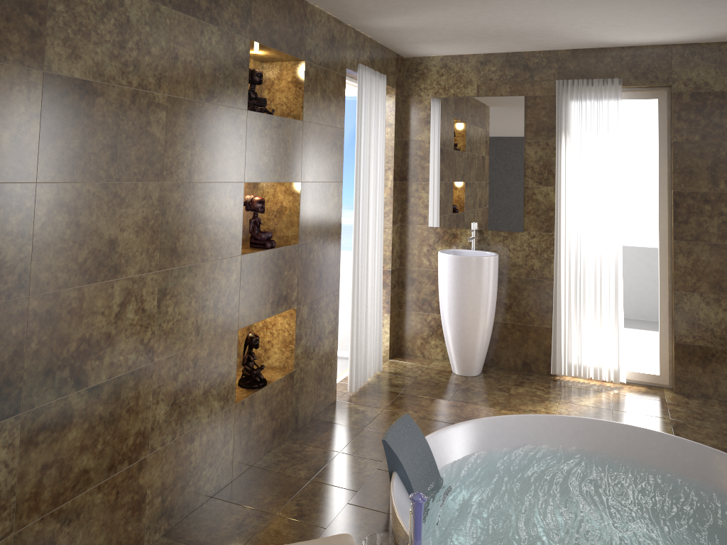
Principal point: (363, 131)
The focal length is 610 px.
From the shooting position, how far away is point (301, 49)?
3.58 meters

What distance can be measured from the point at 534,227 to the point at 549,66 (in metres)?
1.27

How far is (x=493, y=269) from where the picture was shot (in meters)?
4.57

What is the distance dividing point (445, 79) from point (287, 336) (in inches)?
100

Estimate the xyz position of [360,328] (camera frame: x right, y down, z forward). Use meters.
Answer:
(-0.02, 1.36, 4.25)

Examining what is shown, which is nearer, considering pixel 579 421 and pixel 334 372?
pixel 579 421

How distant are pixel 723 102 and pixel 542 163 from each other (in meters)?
1.32

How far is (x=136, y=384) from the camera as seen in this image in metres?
2.35

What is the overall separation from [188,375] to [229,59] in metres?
1.43

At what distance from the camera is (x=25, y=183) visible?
191 centimetres

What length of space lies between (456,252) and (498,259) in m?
0.38

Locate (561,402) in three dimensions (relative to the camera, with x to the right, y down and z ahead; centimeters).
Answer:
(133, 181, 411)

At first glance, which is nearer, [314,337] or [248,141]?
[248,141]

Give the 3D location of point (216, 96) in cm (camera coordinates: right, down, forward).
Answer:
(-68, -16, 283)

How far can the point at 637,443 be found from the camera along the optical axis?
10.3 feet

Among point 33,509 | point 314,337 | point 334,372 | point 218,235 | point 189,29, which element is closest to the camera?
point 33,509

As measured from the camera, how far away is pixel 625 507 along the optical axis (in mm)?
2650

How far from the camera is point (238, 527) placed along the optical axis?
2.55 m

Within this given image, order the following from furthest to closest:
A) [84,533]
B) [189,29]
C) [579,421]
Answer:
[579,421], [189,29], [84,533]

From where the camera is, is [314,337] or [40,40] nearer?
[40,40]

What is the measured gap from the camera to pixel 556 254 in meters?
4.65

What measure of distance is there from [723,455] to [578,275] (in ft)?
5.80

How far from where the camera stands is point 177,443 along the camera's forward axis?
257cm
